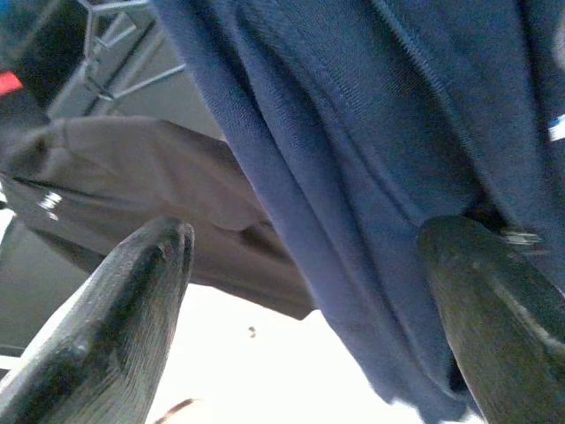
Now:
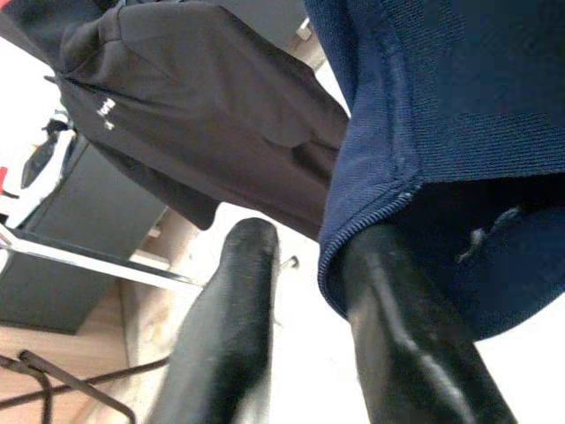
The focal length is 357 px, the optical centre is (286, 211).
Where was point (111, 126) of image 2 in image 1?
[57, 218]
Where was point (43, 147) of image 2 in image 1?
out of view
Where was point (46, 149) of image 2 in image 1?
out of view
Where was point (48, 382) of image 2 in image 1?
out of view
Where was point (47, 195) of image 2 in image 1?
out of view
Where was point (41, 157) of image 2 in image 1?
out of view
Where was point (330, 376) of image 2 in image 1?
out of view
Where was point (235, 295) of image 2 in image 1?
on the gripper
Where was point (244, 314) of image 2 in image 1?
on the gripper
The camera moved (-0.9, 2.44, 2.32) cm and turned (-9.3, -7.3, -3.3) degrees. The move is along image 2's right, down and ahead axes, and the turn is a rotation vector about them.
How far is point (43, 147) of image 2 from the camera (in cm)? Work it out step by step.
In image 1: out of view, so can't triangulate
Estimated depth ≈ 111.6 cm
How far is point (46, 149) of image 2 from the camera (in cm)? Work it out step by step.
In image 1: out of view, so can't triangulate
Estimated depth ≈ 110.9 cm
